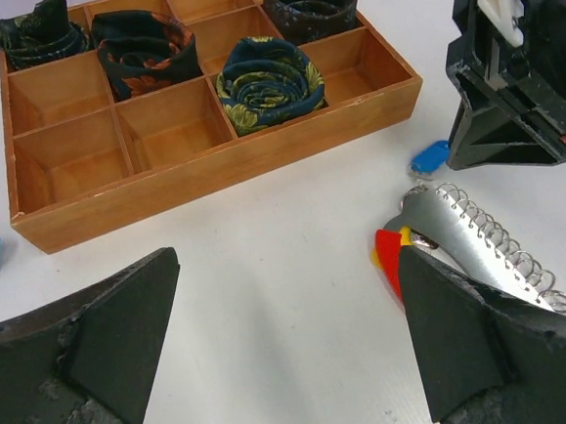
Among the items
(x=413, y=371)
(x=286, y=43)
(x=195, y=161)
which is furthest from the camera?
(x=286, y=43)

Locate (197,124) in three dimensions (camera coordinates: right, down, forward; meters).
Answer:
(-0.082, -0.085, 0.370)

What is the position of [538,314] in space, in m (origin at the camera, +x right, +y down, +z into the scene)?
(0.055, 0.022, 0.081)

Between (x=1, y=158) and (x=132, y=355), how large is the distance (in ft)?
1.158

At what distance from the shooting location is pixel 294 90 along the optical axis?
13.23 inches

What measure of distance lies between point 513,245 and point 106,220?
0.322m

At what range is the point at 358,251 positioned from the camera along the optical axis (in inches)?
11.70

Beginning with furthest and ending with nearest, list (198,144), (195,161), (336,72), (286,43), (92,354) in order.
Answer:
(336,72), (198,144), (286,43), (195,161), (92,354)

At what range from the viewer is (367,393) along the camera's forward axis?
0.246m

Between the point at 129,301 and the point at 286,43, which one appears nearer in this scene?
the point at 129,301

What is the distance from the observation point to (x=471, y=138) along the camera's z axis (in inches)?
9.68

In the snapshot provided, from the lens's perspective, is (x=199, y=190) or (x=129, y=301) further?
(x=199, y=190)

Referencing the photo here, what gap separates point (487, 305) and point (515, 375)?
19 mm

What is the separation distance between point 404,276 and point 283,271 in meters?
0.161

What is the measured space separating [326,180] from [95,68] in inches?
10.00

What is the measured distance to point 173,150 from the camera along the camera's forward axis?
355 millimetres

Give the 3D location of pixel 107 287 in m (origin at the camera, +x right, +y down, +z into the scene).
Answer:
(-0.046, 0.020, 0.102)

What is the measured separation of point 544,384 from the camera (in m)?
0.062

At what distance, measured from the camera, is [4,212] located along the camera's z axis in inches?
13.00

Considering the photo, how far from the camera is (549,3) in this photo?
0.170 meters

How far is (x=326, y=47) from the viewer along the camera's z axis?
0.366 m

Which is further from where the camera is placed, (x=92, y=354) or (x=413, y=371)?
(x=413, y=371)

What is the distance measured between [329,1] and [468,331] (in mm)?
383
